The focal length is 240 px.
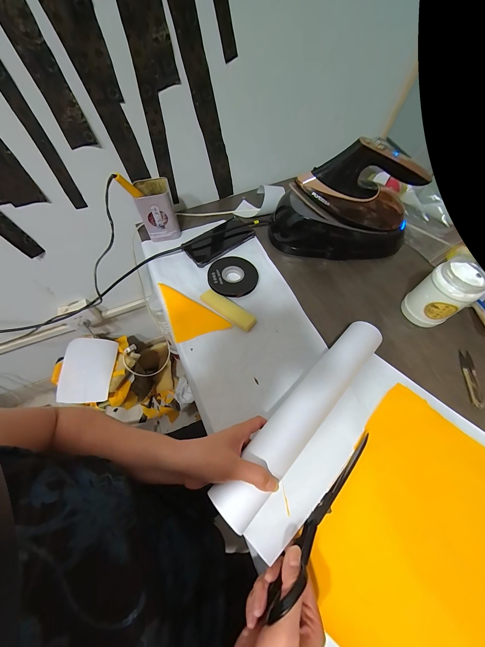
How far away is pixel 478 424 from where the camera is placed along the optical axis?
38.4 cm

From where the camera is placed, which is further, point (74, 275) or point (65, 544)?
point (74, 275)

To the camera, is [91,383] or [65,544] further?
[91,383]

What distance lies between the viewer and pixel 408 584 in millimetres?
289

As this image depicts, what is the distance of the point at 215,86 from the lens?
0.459 m

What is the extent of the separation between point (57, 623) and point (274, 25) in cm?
83.4

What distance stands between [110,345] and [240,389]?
68.2cm

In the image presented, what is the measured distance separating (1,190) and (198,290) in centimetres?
42.3

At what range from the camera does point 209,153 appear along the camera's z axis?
568 mm

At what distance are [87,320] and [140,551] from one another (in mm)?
723

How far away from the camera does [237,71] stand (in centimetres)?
46.4

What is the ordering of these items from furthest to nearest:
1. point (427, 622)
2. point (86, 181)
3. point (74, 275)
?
point (74, 275)
point (86, 181)
point (427, 622)

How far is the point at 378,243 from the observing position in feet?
1.784

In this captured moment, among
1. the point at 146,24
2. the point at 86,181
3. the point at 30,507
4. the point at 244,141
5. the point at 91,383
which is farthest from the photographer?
the point at 91,383

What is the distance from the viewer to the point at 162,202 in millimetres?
498

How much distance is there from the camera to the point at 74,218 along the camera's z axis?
0.559m

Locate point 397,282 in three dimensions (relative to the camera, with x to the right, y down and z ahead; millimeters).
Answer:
(341, -91, 522)

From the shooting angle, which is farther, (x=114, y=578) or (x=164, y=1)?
(x=164, y=1)

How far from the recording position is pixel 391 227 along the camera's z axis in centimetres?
50.6

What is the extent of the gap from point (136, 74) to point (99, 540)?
2.148 feet

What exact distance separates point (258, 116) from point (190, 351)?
56.8cm

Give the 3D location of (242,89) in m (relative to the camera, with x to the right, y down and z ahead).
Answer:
(0.001, -0.488, 0.497)

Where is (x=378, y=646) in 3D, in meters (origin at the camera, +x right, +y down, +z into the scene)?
(0.154, 0.365, 0.270)
